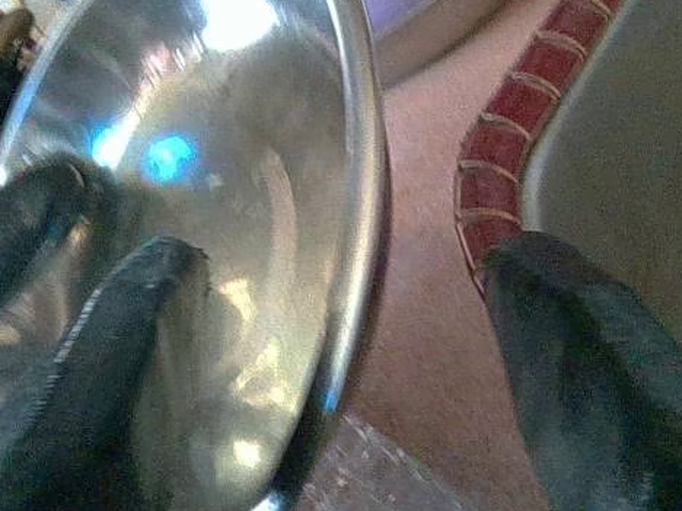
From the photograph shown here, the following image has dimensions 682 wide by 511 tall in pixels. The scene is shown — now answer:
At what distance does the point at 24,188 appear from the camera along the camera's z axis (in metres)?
0.17

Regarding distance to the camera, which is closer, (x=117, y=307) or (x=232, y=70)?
(x=117, y=307)

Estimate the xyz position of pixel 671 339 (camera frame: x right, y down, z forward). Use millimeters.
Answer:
(37, 9, 68)

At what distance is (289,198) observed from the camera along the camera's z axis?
0.14 meters

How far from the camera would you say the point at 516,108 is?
0.19m

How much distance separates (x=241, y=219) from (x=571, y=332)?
94 mm

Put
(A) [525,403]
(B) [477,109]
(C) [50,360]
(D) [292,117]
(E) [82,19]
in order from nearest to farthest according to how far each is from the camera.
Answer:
(C) [50,360] < (A) [525,403] < (D) [292,117] < (E) [82,19] < (B) [477,109]

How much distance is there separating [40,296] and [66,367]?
0.13m

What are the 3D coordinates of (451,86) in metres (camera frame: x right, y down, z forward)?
(0.042, -0.064, 0.222)

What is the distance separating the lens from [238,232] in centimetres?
14.7

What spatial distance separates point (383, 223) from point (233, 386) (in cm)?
6.0

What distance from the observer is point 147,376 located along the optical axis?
6.5 cm

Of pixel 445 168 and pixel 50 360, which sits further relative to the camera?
pixel 445 168

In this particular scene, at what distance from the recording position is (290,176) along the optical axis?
13.8cm

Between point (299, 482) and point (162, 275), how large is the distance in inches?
1.30

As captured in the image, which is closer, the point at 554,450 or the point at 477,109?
the point at 554,450

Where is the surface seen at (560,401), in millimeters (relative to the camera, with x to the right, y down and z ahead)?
(27, 18, 76)

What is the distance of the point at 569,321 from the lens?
0.07m

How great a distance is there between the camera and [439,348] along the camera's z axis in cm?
14.8

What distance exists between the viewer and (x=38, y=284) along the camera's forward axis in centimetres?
17.9

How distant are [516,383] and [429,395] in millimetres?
55

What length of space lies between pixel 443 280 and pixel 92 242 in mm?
110

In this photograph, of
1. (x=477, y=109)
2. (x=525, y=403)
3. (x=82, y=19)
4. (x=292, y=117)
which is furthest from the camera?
(x=477, y=109)
